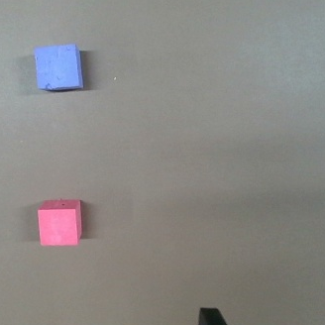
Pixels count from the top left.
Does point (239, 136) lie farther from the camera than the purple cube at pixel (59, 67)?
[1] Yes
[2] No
1

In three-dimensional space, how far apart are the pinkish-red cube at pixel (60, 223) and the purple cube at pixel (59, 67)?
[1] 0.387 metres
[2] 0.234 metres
2

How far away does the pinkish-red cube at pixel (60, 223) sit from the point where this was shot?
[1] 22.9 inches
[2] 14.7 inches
1

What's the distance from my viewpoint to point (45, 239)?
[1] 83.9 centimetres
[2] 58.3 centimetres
2

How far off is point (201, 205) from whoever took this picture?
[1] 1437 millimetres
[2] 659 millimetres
2

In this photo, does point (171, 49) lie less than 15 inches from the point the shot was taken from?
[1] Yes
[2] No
2

